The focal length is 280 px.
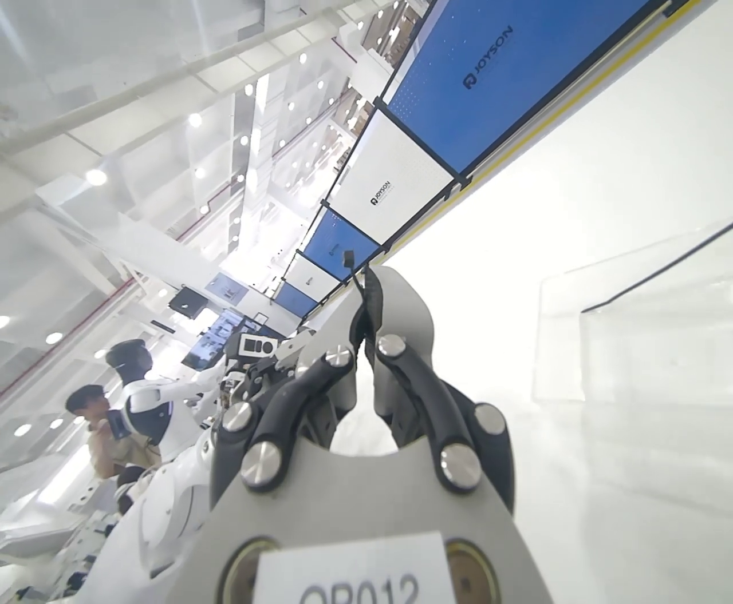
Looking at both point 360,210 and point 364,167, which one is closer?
point 364,167

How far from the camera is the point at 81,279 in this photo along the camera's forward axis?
5.07m

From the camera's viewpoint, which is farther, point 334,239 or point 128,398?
point 334,239

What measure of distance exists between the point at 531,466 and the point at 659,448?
0.07m

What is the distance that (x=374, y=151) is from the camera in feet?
7.92

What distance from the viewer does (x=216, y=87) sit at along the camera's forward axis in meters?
4.99

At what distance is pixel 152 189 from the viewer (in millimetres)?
5215

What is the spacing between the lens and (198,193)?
19.852ft

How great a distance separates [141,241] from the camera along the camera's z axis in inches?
179.17

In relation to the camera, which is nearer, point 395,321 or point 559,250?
point 395,321

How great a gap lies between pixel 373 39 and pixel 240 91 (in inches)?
174.00

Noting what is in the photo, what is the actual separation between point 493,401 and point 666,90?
1.138 feet

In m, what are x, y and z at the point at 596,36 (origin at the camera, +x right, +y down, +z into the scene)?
(1.311, -1.468, 1.495)

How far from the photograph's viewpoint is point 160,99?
15.024 feet

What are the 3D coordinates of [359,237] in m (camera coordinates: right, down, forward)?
(-0.133, -0.648, 3.263)

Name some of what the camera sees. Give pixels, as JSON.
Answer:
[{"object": "clear plastic tray", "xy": [631, 297]}, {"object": "black zip tie", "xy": [349, 261]}]

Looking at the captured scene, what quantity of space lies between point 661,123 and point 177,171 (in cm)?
719.7

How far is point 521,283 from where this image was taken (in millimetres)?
269
